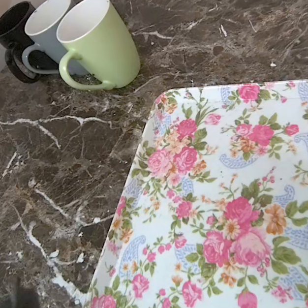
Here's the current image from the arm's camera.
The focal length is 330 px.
Operator: Is pixel 216,27 nearer than 20 cm to the camera or not?
Robot: No.
Operator: what is the distance from camera to pixel 94,223 minus the distance to pixel 286,119
Robot: 7 cm.
Operator: camera to the flowered tray at 218,230 distance pls
Robot: 31 cm.
Operator: how far is it pixel 58,131 to the flowered tray at 218,230
Robot: 30 cm.
Operator: Is pixel 132,84 less than 88 cm out from the lens?
Robot: Yes.
Operator: Which is more close to camera, pixel 47,117 or pixel 253,227?
Robot: Pixel 253,227.
Operator: Estimate the distance between the camera and pixel 58,131.
Robot: 51 cm.
